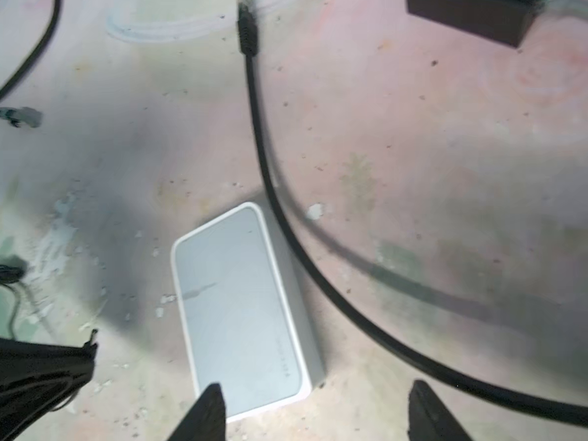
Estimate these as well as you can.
Q1. Taking the top-left corner as the origin, which would have the minimum y pixel coordinate, the network connector or the switch? Return JSON.
A1. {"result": "the network connector"}

Q2. To bring the network connector and the gripper together by moving only the gripper, which way should it go in the camera view: right or left? Return JSON.
A2. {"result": "left"}

Q3. Zoomed in at the top of this image and scrolling down, which of the switch or the network connector comes into view first? Return JSON.
A3. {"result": "the network connector"}

